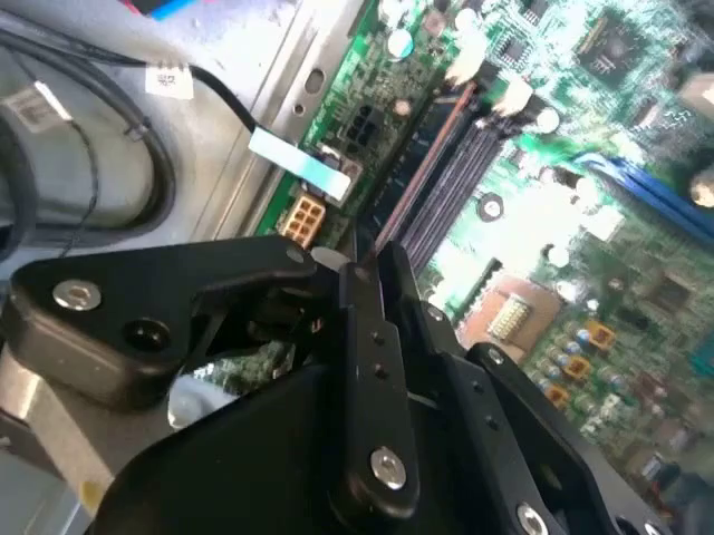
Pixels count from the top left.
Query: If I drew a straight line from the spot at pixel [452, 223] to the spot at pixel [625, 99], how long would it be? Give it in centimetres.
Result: 8.4 centimeters
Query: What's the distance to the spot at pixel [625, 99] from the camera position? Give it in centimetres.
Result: 17.2 centimeters
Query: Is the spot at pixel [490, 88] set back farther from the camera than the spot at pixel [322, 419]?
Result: yes
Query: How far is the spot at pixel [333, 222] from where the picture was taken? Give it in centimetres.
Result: 17.2 centimeters
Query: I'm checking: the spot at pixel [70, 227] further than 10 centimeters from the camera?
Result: yes
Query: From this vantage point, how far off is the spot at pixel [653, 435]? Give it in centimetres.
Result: 23.6 centimeters
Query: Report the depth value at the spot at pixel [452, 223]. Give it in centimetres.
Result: 17.5 centimeters
